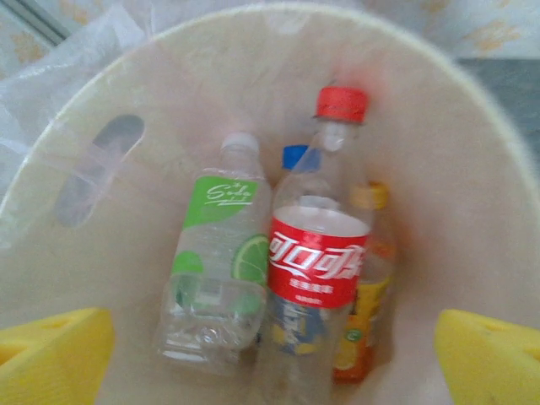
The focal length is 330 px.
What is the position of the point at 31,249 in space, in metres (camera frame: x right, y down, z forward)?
(-0.143, 0.029, 0.193)

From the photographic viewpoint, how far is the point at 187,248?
193 millimetres

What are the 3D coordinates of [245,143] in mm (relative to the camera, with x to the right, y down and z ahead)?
(-23, -46, 268)

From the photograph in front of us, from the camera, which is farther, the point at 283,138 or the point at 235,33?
the point at 283,138

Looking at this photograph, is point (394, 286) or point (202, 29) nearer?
point (202, 29)

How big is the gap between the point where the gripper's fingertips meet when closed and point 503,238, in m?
0.10

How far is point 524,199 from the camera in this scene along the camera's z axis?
4.46 inches

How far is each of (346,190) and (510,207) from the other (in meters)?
0.08

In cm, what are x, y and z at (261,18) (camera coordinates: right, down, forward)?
(-0.6, -9.5, 17.2)

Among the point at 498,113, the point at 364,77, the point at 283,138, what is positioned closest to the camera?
the point at 498,113

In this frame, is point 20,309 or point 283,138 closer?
point 20,309

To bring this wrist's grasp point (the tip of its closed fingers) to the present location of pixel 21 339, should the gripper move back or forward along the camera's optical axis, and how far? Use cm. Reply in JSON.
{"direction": "back", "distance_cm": 2.3}

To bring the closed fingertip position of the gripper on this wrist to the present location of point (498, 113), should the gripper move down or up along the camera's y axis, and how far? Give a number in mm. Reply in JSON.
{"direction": "up", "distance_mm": 67}

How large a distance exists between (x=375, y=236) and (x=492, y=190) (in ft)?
0.54

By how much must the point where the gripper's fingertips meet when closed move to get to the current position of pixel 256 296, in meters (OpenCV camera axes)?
(-0.010, 0.019, 0.092)

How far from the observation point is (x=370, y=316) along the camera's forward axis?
0.977 feet

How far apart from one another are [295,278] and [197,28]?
151 millimetres

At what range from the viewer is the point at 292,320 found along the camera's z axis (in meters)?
0.20

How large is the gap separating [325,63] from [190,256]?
13.4 centimetres

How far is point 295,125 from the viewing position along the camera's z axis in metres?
0.26

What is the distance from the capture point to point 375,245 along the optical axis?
0.954 ft

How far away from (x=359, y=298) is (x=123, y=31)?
0.26 metres

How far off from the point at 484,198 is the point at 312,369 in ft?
0.47

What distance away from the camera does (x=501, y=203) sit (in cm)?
12.6

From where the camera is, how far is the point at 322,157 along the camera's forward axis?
196 mm

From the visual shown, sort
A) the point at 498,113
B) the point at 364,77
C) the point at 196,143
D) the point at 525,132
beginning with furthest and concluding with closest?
the point at 525,132, the point at 196,143, the point at 364,77, the point at 498,113

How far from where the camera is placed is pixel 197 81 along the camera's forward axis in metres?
0.21
